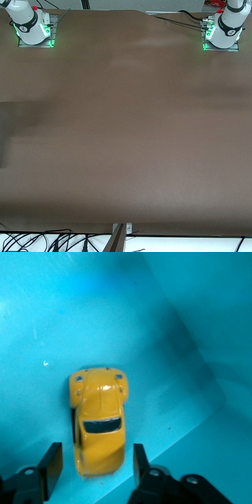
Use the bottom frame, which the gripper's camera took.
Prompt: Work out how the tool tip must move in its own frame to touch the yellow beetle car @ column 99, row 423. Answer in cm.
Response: 0.1 to the right / 2.7 up / 0.5 back

